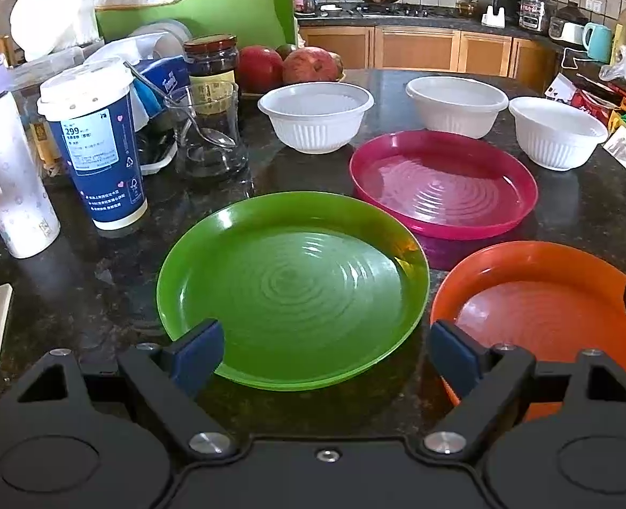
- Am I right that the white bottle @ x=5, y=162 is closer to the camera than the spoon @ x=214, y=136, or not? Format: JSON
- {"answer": true}
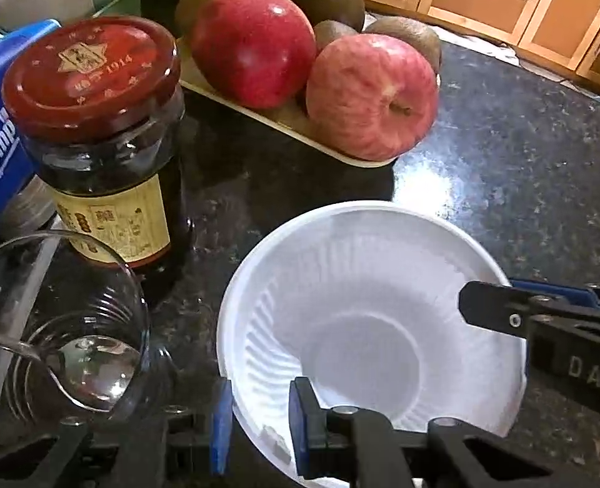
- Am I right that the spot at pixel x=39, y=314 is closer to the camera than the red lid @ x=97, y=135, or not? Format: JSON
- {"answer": false}
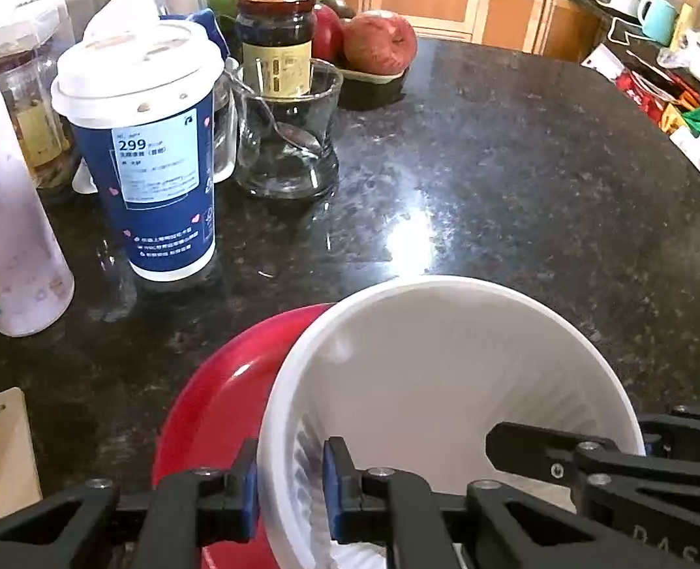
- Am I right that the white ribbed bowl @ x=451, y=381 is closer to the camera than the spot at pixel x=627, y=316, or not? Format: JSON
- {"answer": true}
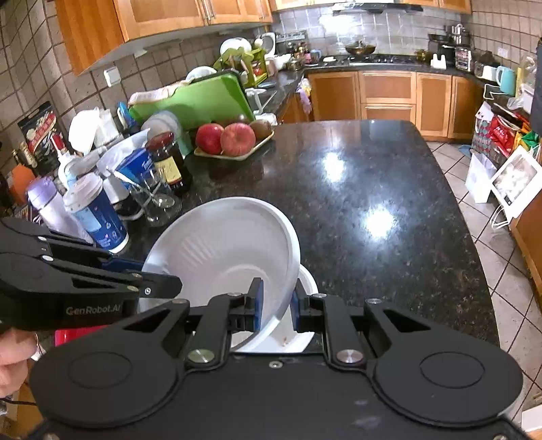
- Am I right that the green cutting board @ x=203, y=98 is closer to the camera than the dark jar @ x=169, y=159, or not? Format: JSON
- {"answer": false}
